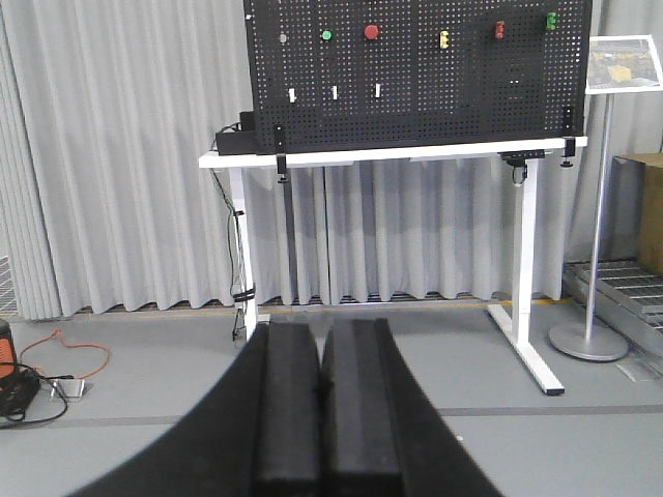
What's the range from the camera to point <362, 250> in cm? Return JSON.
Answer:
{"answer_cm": 233}
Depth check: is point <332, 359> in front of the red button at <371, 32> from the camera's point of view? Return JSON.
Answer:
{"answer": true}
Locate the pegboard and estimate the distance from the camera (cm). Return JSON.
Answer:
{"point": [413, 93], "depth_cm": 151}
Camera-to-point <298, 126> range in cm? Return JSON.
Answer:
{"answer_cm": 153}
